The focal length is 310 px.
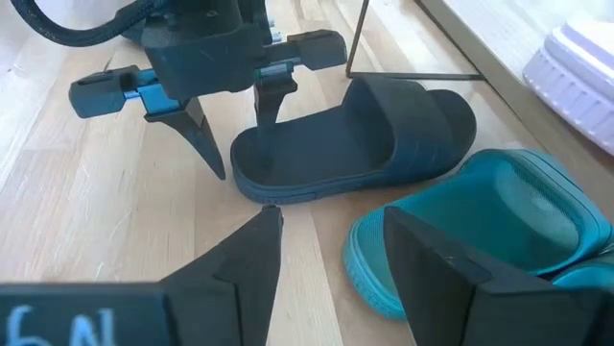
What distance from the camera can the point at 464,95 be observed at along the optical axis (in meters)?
0.394

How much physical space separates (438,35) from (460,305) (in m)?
0.534

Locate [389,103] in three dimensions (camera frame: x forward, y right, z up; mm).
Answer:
(277, 74, 63)

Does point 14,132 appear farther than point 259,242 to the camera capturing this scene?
Yes

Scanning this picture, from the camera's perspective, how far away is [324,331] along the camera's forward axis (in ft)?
0.653

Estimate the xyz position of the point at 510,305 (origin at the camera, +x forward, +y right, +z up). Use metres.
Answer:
(0.047, 0.031, -0.020)

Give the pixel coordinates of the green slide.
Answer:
(499, 226)

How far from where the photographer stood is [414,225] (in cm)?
8.6

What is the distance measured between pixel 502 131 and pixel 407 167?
17.2 centimetres

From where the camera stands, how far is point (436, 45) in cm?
47.2

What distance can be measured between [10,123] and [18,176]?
0.068 meters

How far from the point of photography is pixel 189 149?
281mm

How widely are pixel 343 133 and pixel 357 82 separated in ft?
0.167

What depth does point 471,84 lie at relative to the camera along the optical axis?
41.4 cm

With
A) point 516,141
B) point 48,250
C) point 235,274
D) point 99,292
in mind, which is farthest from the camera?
point 516,141

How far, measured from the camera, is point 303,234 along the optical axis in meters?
0.242

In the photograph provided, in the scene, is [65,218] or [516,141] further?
[516,141]

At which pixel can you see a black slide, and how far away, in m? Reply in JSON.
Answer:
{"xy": [360, 135], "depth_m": 0.290}

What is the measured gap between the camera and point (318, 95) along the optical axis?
13.97 inches
